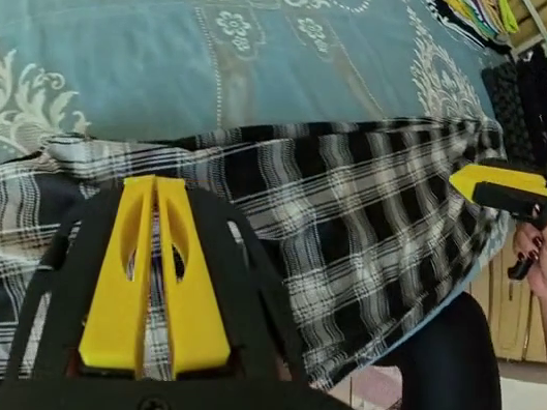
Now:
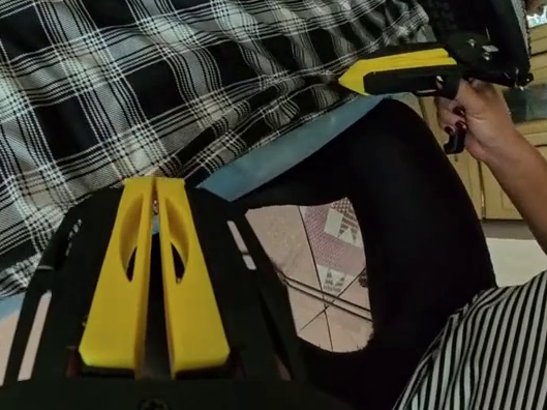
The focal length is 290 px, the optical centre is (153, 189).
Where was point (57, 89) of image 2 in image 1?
hidden
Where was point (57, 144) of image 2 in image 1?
hidden
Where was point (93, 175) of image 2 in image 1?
hidden
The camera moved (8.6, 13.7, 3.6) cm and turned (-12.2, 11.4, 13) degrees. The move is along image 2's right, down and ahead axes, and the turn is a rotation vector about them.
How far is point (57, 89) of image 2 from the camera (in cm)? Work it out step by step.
In image 1: hidden, so can't triangulate
Depth by eye ≈ 21.3 cm
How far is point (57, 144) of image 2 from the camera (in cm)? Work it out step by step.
In image 1: hidden, so can't triangulate
Depth by eye ≈ 21.0 cm
